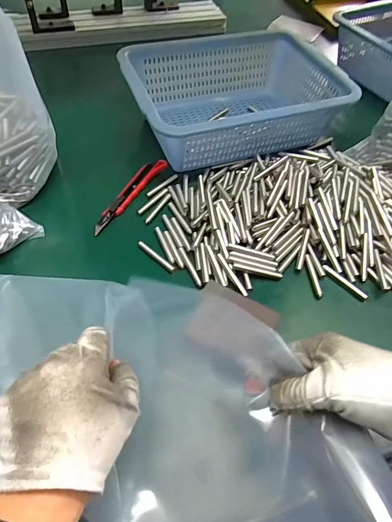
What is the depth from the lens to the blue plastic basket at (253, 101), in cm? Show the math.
Edges: (149, 127), (359, 86)
Physical size parallel to the image plane ~ 32.8 cm
Size in the image = sqrt((359 - 149)**2 + (127 - 86)**2) = 214 px
Focal length ~ 380 px
Depth = focal length * physical size / size in the image = 380 * 32.8 / 214 = 58.2 cm
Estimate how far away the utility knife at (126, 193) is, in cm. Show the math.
Edges: (164, 160), (93, 233)
Physical size parallel to the image plane ~ 13.5 cm
Size in the image = sqrt((164 - 93)**2 + (233 - 160)**2) = 102 px
Depth = focal length * physical size / size in the image = 380 * 13.5 / 102 = 50.3 cm
